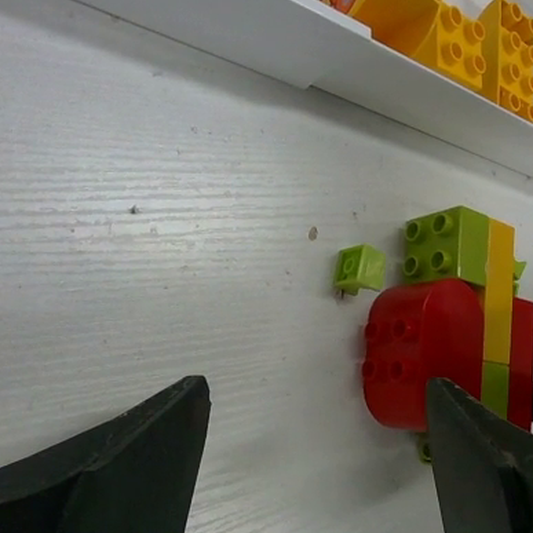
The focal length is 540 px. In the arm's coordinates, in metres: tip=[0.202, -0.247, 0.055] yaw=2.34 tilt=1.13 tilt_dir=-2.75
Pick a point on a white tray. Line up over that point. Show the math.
White tray: at (284, 36)
Spot straight below the gripper: (235, 389)
Offset right in the image ≈ 0.002 m
Offset up in the image ≈ 0.118 m
Image right, in the arm's axes = (cos(yaw), sin(yaw)) = (cos(2.34), sin(2.34)) = (-0.696, 0.718)
Image up, in the arm's axes = (-sin(yaw), cos(yaw)) = (-0.718, -0.696)
Move = offset right · image right + offset up · image up = 0.002 · (-0.696, 0.718) + 0.118 · (-0.718, -0.696) = (-0.086, -0.081) m
Target = tip + move = (0.202, -0.247) + (-0.086, -0.081) = (0.116, -0.328) m
Distance to move = √((-0.086)² + (-0.081)²) = 0.118 m
Lined up already (within 0.02 m)? 0.118 ≥ 0.02, so no
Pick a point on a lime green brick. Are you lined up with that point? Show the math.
Lime green brick: at (496, 373)
Spot straight below the gripper: (235, 389)
Offset right in the image ≈ 0.108 m
Offset up in the image ≈ 0.005 m
Image right, in the arm's axes = (cos(yaw), sin(yaw)) = (cos(2.34), sin(2.34)) = (-0.696, 0.718)
Image up, in the arm's axes = (-sin(yaw), cos(yaw)) = (-0.718, -0.696)
Move = offset right · image right + offset up · image up = 0.108 · (-0.696, 0.718) + 0.005 · (-0.718, -0.696) = (-0.079, 0.074) m
Target = tip + move = (0.202, -0.247) + (-0.079, 0.074) = (0.123, -0.173) m
Distance to move = √((-0.079)² + 0.074²) = 0.108 m
Lined up (within 0.02 m)? 0.108 ≥ 0.02, so no
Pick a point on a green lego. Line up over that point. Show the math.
Green lego: at (358, 267)
Spot straight below the gripper: (235, 389)
Offset right in the image ≈ 0.045 m
Offset up in the image ≈ 0.047 m
Image right, in the arm's axes = (cos(yaw), sin(yaw)) = (cos(2.34), sin(2.34)) = (-0.696, 0.718)
Image up, in the arm's axes = (-sin(yaw), cos(yaw)) = (-0.718, -0.696)
Move = offset right · image right + offset up · image up = 0.045 · (-0.696, 0.718) + 0.047 · (-0.718, -0.696) = (-0.065, 0.000) m
Target = tip + move = (0.202, -0.247) + (-0.065, 0.000) = (0.137, -0.247) m
Distance to move = √((-0.065)² + 0.000²) = 0.065 m
Lined up already (within 0.02 m)? 0.065 ≥ 0.02, so no
